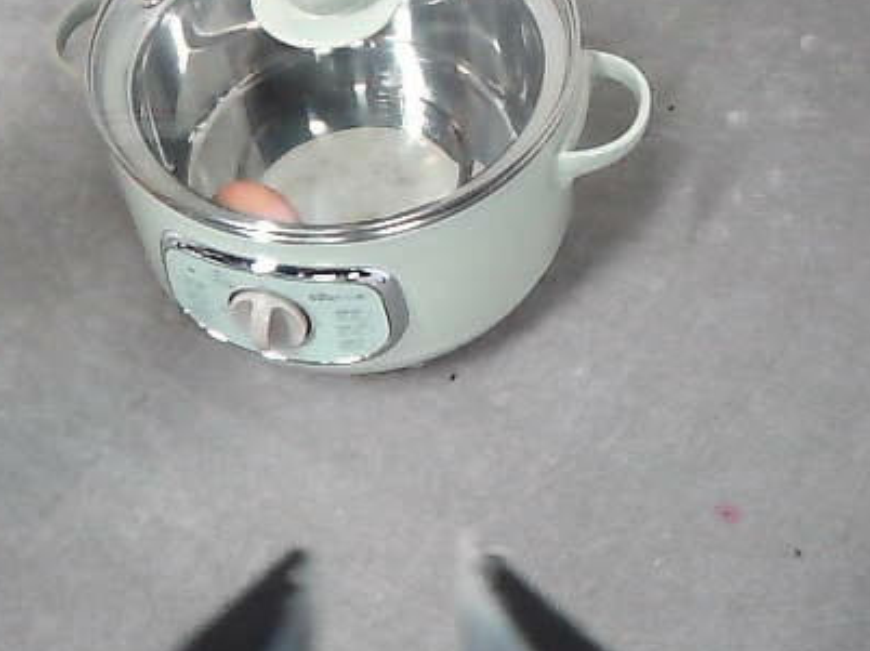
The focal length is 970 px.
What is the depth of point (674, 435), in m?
0.510
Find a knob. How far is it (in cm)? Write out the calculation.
Pixel: (271, 321)
Edges: (240, 290), (297, 346)
Apparent size = √((297 − 240)² + (346 − 290)²) = 80 px
Physical size ≈ 4.0 cm
Distance = focal length × physical size / apparent size = 970 × 4.0 / 80 = 48.5 cm
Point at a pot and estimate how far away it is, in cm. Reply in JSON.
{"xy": [338, 76], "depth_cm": 57.0}
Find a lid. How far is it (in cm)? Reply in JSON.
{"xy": [353, 126], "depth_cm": 58.5}
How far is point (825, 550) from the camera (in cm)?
47.6
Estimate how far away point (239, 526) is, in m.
0.502
